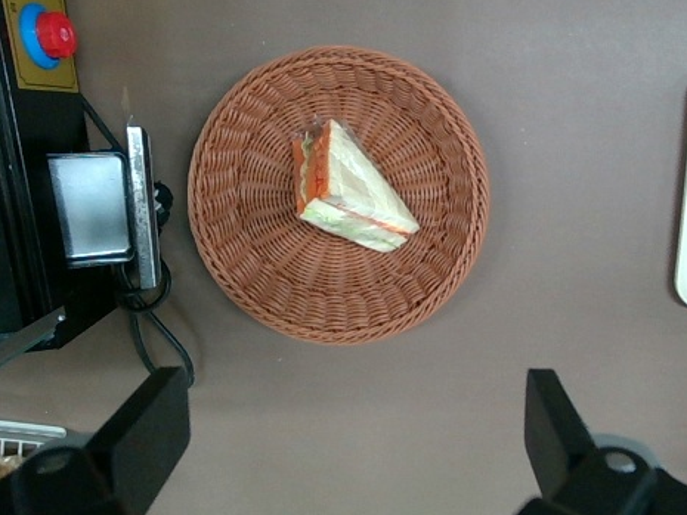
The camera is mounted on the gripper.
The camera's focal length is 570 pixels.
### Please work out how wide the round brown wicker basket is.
The estimated width of the round brown wicker basket is 28.9 centimeters.

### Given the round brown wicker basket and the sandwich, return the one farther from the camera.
In terms of distance to the camera, between the round brown wicker basket and the sandwich the larger belongs to the round brown wicker basket.

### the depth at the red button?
Looking through the camera, the red button is about 50.0 centimeters away.

